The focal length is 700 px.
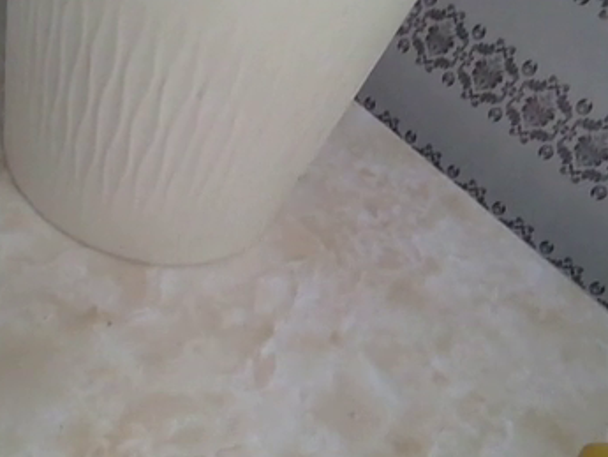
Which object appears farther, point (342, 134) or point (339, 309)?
point (342, 134)

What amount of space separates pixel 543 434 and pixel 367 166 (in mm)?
265

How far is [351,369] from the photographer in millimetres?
472

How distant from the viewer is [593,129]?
0.657 metres

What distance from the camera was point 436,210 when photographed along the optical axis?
0.635 m

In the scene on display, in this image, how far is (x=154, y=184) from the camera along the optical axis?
1.333ft

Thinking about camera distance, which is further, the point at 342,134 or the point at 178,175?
the point at 342,134

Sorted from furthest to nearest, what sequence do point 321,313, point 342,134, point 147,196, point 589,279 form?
point 589,279 > point 342,134 > point 321,313 > point 147,196

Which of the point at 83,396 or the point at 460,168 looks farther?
the point at 460,168

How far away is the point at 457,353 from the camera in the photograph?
522mm

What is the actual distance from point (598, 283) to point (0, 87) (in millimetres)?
578

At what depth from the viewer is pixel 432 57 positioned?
0.723 m

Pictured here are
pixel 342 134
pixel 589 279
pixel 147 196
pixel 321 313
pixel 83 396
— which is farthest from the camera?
pixel 589 279

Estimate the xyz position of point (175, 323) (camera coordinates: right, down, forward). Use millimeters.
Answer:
(-83, 61, 440)

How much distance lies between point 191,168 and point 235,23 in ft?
0.337

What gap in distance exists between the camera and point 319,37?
348mm

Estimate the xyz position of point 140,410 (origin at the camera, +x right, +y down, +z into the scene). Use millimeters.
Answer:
(-94, 104, 391)

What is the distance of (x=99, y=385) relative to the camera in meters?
0.390

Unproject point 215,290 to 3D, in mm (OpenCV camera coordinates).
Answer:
(-61, 42, 473)

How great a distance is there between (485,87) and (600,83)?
0.104 meters

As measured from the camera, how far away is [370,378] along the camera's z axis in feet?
1.557

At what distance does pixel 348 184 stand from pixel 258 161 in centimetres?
20.3

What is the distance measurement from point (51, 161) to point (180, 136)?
0.298 feet
